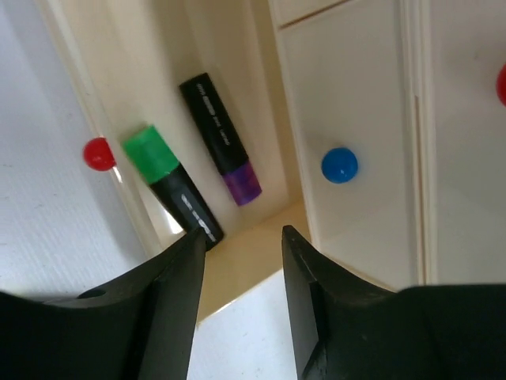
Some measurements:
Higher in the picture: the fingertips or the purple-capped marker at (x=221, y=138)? the purple-capped marker at (x=221, y=138)
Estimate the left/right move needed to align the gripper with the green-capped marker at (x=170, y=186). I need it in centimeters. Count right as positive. -5
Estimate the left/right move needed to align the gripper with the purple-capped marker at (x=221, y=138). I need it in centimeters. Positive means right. -2
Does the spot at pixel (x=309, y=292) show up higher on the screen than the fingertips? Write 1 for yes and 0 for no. 0
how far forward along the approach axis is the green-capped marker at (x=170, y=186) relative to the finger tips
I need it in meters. 0.07
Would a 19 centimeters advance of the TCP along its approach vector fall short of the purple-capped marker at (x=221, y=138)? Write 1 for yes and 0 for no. 0
